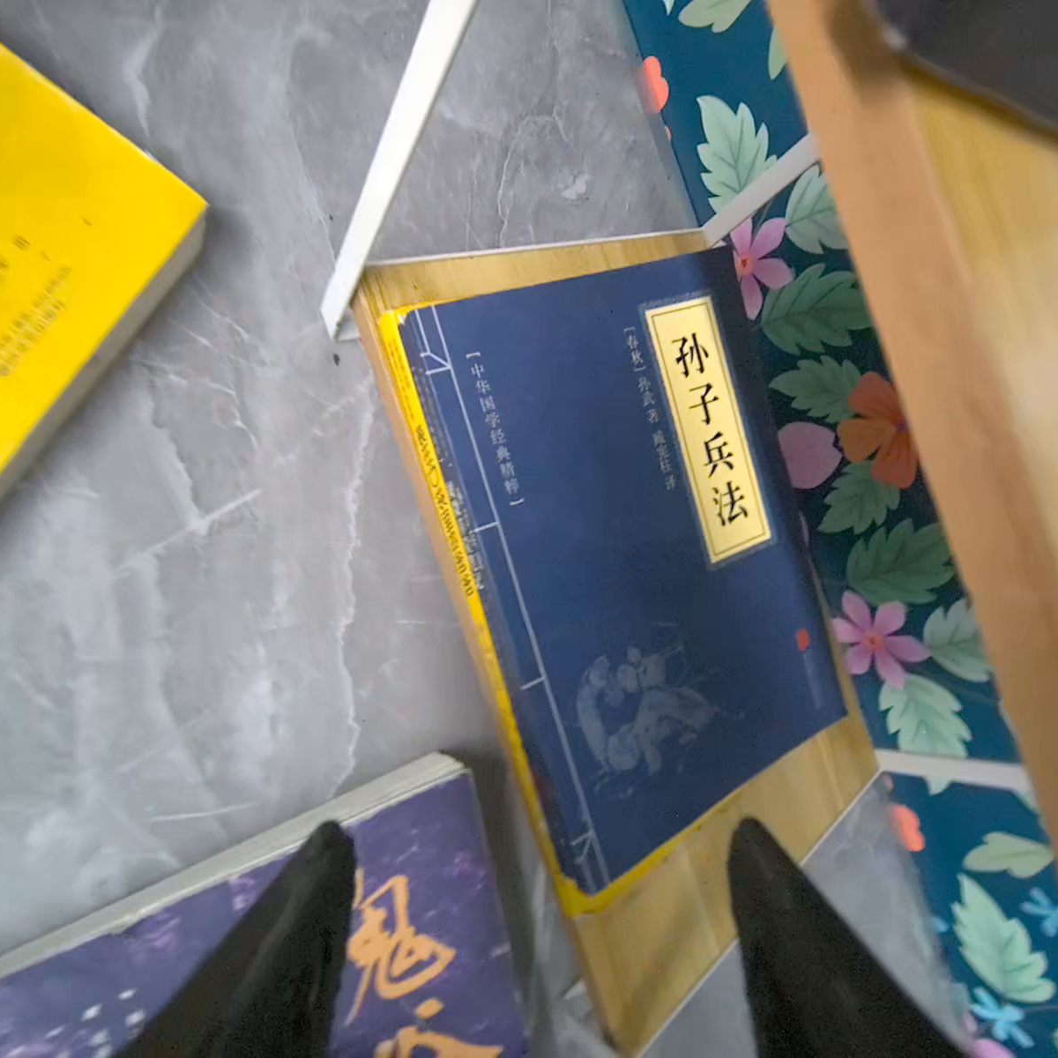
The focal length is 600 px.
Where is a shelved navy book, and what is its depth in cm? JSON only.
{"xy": [592, 435], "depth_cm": 20.8}
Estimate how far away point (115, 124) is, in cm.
21.5
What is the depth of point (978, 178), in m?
0.075
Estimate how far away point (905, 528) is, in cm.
35.7
